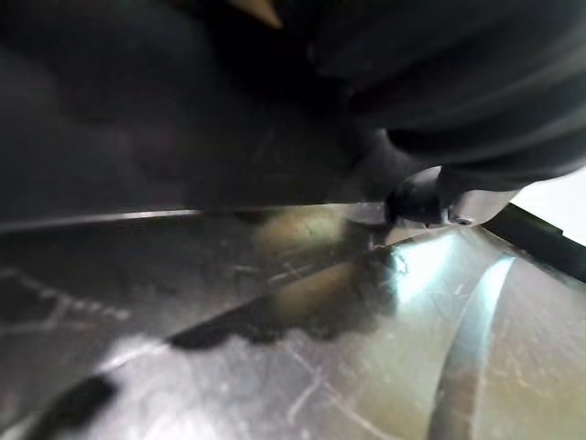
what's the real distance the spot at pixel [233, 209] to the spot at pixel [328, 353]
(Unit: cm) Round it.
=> 5 cm
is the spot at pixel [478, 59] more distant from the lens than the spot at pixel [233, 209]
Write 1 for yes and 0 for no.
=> 0
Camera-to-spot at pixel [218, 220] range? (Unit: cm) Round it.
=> 8 cm
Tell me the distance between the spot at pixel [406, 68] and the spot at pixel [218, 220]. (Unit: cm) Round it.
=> 6 cm
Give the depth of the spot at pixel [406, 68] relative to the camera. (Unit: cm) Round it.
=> 5 cm
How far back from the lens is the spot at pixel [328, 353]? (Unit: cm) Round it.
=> 6 cm
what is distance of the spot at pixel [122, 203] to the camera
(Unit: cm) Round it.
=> 7 cm
